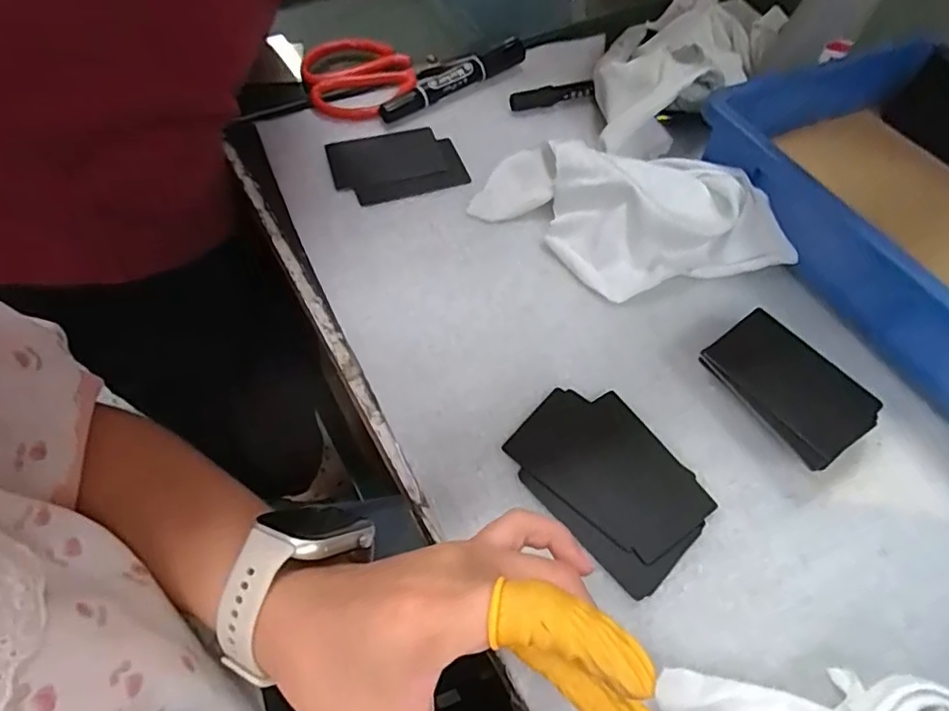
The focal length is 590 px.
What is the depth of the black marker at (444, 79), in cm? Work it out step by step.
Edges: (378, 113), (524, 45)
Actual size parallel to the image plane ≈ 13.5 cm
Size in the image = √((524 - 378)² + (113 - 45)²) = 161 px
Depth = focal length × actual size / size in the image = 590 × 13.5 / 161 = 49.5 cm
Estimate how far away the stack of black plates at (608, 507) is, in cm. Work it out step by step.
Edges: (538, 406), (683, 554)
Actual size parallel to the image plane ≈ 11.3 cm
Size in the image = √((683 - 538)² + (554 - 406)²) = 207 px
Depth = focal length × actual size / size in the image = 590 × 11.3 / 207 = 32.2 cm
